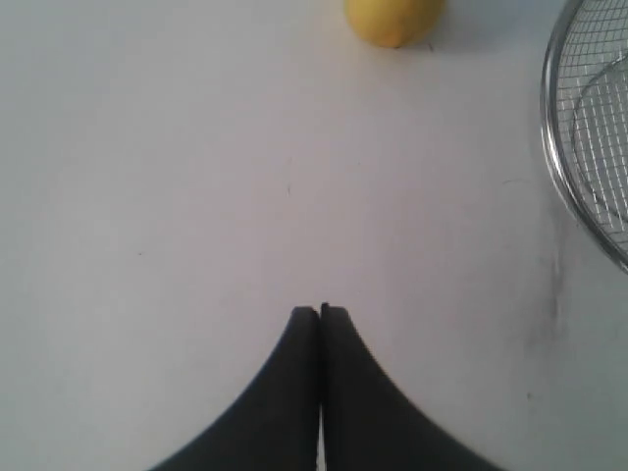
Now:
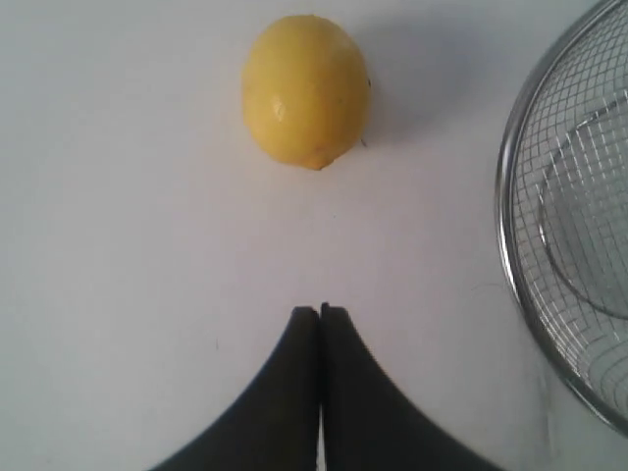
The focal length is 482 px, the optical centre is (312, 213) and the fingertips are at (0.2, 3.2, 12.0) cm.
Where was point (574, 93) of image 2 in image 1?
[613, 27]
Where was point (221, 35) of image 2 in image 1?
out of view
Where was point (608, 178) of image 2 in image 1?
out of view
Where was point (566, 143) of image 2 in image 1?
[601, 73]
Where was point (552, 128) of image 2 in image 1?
[592, 54]
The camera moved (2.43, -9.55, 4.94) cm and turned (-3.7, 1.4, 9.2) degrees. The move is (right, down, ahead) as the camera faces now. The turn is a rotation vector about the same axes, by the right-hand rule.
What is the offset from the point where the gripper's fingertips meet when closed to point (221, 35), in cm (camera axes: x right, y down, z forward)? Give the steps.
Match in image 1: out of view, so can't triangulate
Estimated depth ~ 25.0 cm
Right of the camera = (x - centre x) * depth / focal length = (221 - 312) * 25.0 / 482 = -4.7 cm
Down from the camera = (y - centre y) * depth / focal length = (35 - 213) * 25.0 / 482 = -9.2 cm
Offset = (right, down, depth) - fingertips = (-4.7, -9.2, 25.0) - (0.2, 3.2, 12.0) = (-4.9, -12.4, 13.0) cm
Between the fingers? no
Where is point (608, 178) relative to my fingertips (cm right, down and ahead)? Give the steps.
Match in image 1: out of view, so can't triangulate
Estimated depth ~ 24.3 cm
Right of the camera = (x - centre x) * depth / focal length = (608 - 312) * 24.3 / 482 = 14.9 cm
Down from the camera = (y - centre y) * depth / focal length = (178 - 213) * 24.3 / 482 = -1.8 cm
Offset = (right, down, depth) - fingertips = (14.9, -1.8, 24.3) - (0.2, 3.2, 12.0) = (14.7, -5.0, 12.3) cm
Between the fingers? no
